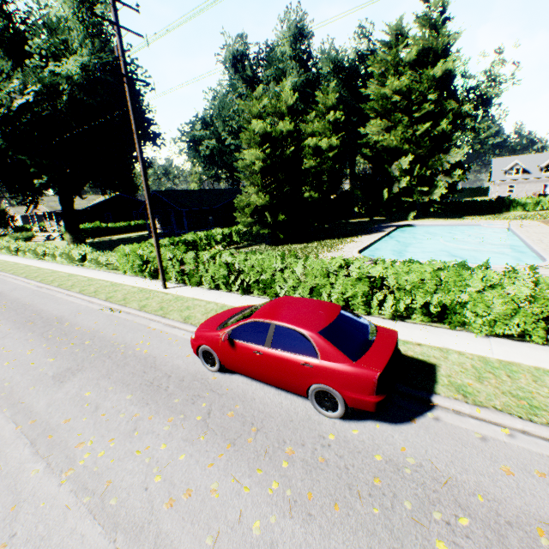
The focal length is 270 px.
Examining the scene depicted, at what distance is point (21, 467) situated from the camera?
4457 mm

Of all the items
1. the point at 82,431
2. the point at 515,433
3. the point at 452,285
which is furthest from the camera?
the point at 452,285

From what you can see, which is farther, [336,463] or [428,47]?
[428,47]

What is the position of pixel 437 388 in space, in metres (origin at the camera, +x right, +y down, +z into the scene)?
(3.24, 2.25, 5.44)

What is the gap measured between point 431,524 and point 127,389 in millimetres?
5990

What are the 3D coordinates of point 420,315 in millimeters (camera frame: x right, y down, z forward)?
(4700, 1309, 8820)

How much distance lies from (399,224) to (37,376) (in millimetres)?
34652

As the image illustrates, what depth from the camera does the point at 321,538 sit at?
3268 mm

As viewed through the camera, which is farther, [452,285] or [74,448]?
[452,285]

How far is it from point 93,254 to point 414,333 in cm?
2078

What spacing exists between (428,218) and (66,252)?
135 feet

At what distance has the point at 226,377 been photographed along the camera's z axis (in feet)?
21.0

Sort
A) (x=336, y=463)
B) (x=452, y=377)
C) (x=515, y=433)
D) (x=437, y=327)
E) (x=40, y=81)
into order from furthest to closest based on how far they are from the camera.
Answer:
1. (x=40, y=81)
2. (x=437, y=327)
3. (x=452, y=377)
4. (x=515, y=433)
5. (x=336, y=463)

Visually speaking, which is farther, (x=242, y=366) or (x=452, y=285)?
(x=452, y=285)

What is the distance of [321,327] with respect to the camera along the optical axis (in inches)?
203

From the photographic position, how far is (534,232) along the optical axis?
2156 centimetres

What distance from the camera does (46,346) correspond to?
850 cm

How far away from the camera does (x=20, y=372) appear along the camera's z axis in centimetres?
718

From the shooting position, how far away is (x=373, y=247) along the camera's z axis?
76.1 ft

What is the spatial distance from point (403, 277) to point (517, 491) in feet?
17.2

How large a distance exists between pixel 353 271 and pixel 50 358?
952cm

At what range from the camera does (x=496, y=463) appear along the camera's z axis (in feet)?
13.2

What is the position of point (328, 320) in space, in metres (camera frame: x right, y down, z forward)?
(1.04, 0.89, 5.34)
